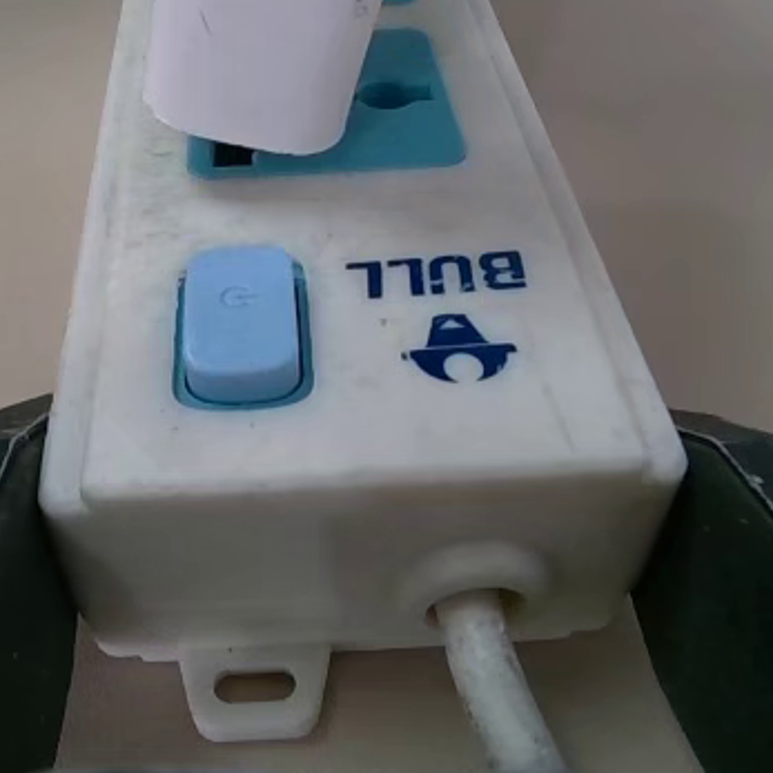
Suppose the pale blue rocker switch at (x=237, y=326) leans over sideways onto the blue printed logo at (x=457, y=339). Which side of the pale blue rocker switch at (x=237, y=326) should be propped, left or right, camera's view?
right

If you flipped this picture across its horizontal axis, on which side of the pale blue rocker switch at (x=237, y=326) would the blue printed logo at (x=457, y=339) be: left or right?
right

